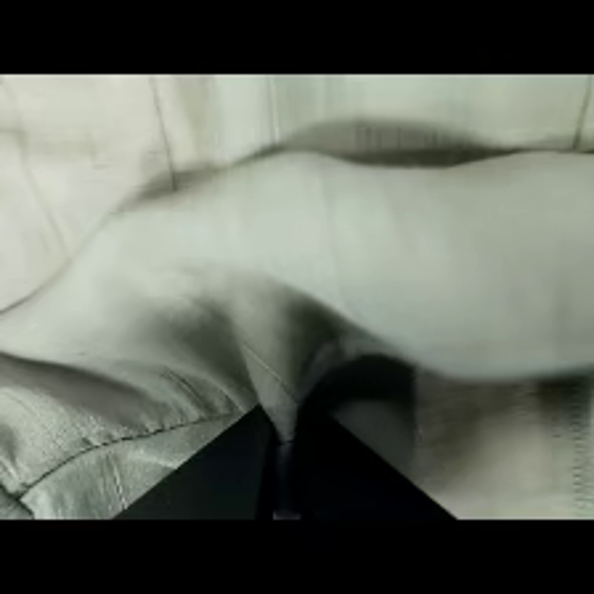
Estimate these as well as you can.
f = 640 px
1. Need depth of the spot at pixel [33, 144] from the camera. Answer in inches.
It's 6.4 in away.
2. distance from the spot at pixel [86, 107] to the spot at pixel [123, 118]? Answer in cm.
1.0 cm or so.
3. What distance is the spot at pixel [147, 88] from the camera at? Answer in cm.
Depth: 15.7 cm.
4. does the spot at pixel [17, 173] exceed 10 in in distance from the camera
no
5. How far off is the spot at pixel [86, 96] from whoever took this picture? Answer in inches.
Looks like 6.2 in.
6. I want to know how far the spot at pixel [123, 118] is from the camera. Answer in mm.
Maybe 160 mm.
